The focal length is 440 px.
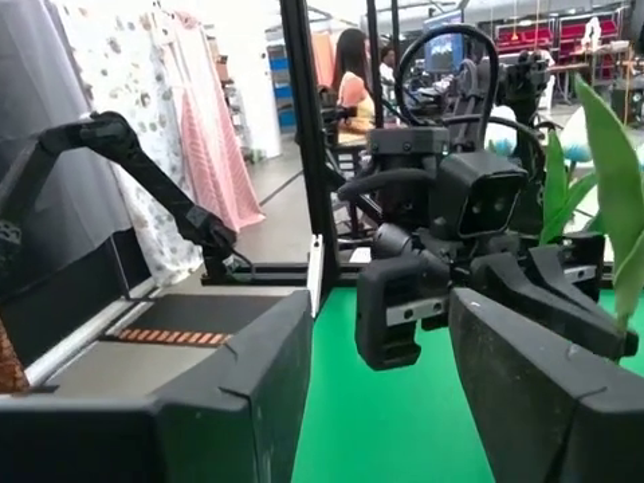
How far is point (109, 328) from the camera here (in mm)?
2776

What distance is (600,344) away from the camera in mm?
208

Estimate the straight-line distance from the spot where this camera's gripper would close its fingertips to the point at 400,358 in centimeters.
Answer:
15.5

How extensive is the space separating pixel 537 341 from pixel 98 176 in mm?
3027

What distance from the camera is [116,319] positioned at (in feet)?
9.36

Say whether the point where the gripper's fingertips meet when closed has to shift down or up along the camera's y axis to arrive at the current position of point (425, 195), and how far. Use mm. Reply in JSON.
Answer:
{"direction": "up", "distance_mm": 52}

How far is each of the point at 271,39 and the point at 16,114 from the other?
11.500 ft

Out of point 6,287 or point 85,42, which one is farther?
point 85,42

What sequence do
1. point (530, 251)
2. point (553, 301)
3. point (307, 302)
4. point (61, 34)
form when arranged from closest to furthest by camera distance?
1. point (307, 302)
2. point (553, 301)
3. point (530, 251)
4. point (61, 34)

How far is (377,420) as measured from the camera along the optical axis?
0.55 metres

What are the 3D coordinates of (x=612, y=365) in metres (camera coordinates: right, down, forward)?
(0.045, 0.019, 0.066)

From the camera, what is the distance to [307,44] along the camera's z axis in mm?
725

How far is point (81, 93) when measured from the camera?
2.54 metres

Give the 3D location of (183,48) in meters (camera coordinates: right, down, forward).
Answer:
(-1.048, -1.457, 3.303)

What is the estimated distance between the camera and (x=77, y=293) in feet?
8.35

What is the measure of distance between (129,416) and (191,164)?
363.9 cm

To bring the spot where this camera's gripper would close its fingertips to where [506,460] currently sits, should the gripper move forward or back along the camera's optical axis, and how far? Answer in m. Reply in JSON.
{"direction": "back", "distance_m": 0.031}

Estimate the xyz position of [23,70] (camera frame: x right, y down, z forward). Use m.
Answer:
(-1.502, -0.862, 2.212)

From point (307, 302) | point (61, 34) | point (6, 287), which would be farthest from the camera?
point (61, 34)

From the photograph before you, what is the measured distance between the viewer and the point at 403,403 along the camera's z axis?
565 millimetres

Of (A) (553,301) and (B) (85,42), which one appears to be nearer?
(A) (553,301)

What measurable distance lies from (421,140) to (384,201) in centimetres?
5.4

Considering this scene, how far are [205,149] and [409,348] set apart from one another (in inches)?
133.37

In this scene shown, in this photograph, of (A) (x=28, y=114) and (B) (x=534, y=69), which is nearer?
(B) (x=534, y=69)

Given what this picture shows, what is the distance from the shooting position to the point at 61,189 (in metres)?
2.45

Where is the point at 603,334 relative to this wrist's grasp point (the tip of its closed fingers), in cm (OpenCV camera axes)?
(12.3, 2.7, 9.8)

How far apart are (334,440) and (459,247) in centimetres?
35.3
